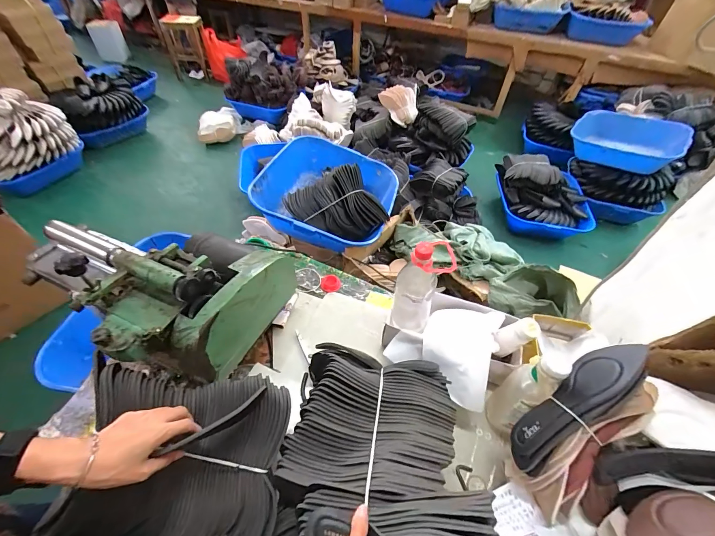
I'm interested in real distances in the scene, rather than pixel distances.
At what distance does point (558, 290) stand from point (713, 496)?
0.656 meters

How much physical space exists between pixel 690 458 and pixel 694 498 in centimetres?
5.0

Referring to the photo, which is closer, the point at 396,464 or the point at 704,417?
the point at 396,464

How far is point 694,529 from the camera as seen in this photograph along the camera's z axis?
1.307 feet

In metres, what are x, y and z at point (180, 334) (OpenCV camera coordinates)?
(-0.274, 0.103, 0.494)

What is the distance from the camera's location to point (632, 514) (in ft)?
1.439

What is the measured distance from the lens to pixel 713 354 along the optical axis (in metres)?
0.506

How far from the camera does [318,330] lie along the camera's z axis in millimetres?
761

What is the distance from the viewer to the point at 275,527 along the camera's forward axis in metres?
0.482

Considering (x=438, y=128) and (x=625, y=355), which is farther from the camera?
(x=438, y=128)

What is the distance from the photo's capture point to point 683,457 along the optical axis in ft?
1.502

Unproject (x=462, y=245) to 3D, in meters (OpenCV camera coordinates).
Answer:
(0.442, -0.095, 1.342)

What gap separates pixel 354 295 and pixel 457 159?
157.6 centimetres

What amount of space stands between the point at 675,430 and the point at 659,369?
124 millimetres

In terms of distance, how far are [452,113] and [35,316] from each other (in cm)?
247.7

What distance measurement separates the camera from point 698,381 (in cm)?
57.5

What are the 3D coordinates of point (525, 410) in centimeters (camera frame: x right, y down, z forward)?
(28.4, 24.2, 54.0)

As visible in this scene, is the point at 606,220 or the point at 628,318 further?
the point at 606,220

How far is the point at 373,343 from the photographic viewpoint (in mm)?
739

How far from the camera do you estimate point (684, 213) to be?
2.226 feet

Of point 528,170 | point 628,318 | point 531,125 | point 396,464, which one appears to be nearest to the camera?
point 396,464

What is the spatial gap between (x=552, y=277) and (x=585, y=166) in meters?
1.537

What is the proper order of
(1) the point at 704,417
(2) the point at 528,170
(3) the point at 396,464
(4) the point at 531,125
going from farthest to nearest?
1. (4) the point at 531,125
2. (2) the point at 528,170
3. (1) the point at 704,417
4. (3) the point at 396,464
